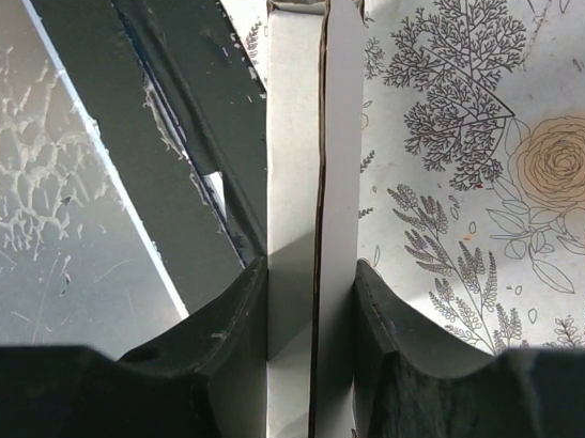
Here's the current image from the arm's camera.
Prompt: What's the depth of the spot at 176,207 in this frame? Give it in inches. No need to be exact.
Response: 11 inches

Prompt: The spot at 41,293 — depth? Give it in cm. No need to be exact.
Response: 38 centimeters

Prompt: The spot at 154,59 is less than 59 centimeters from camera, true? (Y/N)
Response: Y

